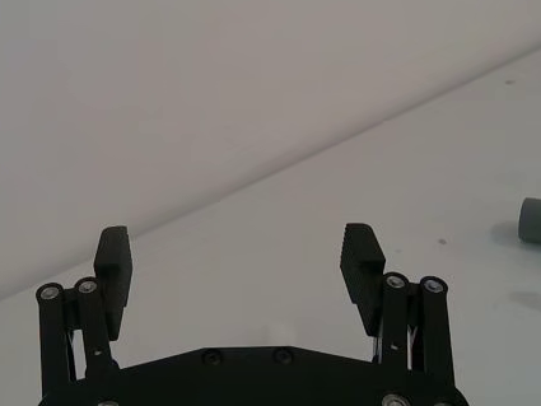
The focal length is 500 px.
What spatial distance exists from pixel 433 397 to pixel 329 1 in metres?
0.390

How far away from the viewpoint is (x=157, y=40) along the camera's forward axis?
14.65 inches

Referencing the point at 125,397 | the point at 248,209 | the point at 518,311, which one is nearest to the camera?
the point at 125,397

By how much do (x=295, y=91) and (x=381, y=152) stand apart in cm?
9.5

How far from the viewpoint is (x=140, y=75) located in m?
0.377

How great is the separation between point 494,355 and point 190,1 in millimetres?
310

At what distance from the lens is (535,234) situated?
34.4cm

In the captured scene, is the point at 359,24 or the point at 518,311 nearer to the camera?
the point at 518,311

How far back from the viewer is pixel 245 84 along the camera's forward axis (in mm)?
430

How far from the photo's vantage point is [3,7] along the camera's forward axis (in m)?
0.308

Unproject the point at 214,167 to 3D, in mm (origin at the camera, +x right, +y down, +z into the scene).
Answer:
(-52, -33, 455)

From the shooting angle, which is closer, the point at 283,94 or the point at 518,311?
the point at 518,311

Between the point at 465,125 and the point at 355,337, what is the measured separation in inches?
10.50

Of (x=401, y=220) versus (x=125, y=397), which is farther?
(x=401, y=220)

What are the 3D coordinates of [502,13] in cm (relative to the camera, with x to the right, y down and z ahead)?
(26.5, -21.9, 59.4)

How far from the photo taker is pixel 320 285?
347 millimetres

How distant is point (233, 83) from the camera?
0.424 metres

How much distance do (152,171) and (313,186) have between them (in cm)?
14.1

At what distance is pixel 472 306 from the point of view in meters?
0.315

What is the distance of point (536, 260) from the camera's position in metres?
0.341

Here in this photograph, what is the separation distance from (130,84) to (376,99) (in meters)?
0.261

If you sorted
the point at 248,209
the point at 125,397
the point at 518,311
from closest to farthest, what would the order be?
the point at 125,397 < the point at 518,311 < the point at 248,209

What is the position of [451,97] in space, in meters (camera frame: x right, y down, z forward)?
(0.188, -0.111, 0.539)
